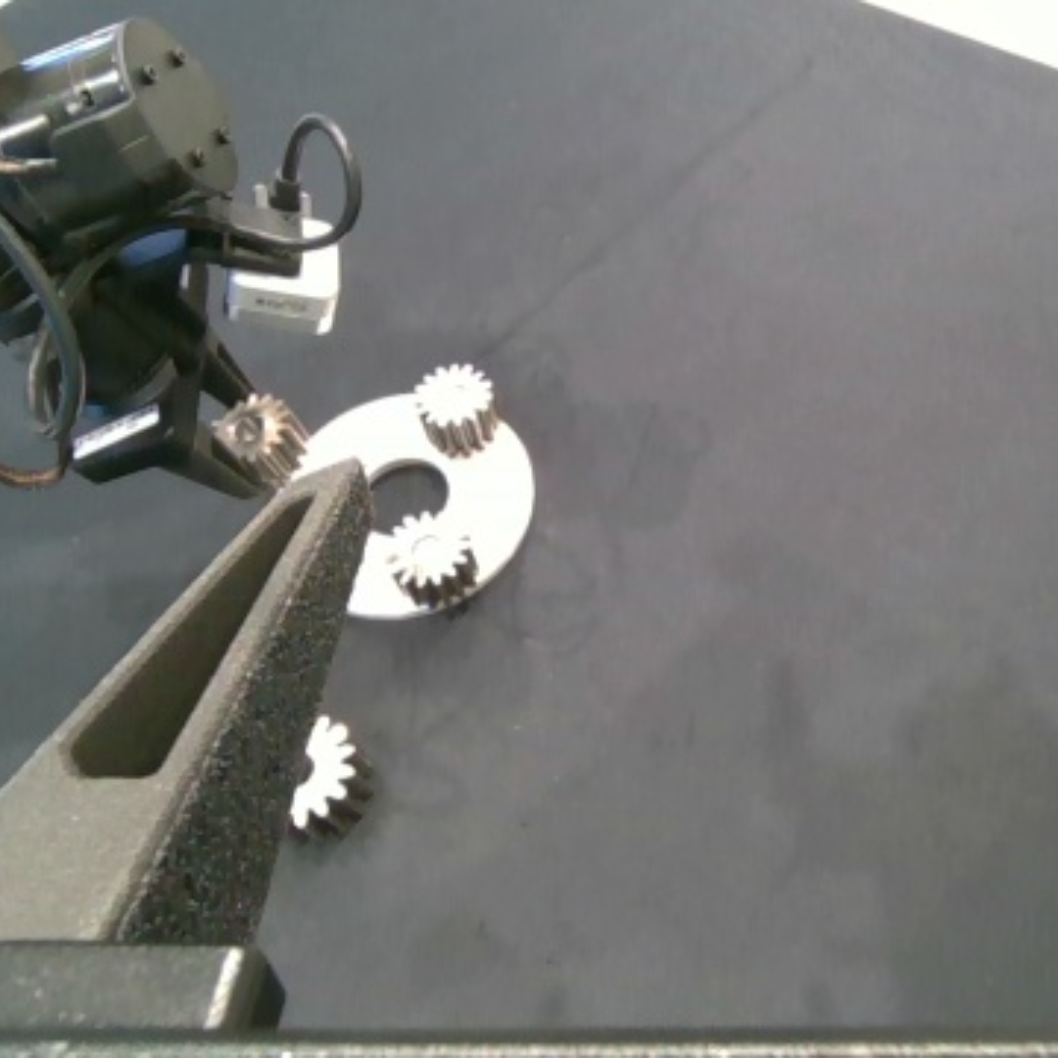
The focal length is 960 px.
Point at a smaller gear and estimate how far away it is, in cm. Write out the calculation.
Location: (433, 556)
Endpoints: (433, 515), (433, 606)
Apparent size = 606 - 515 = 91 px
Actual size: about 4.4 cm
Depth = focal length * actual size / apparent size = 960 * 4.4 / 91 = 46.4 cm
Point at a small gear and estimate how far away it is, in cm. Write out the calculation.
Location: (459, 412)
Endpoints: (448, 369), (467, 452)
Apparent size = sqrt((467 - 448)^2 + (452 - 369)^2) = 85 px
Actual size: about 4.6 cm
Depth = focal length * actual size / apparent size = 960 * 4.6 / 85 = 52.0 cm
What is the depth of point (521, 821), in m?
0.428
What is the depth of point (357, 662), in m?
0.471
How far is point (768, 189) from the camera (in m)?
0.630
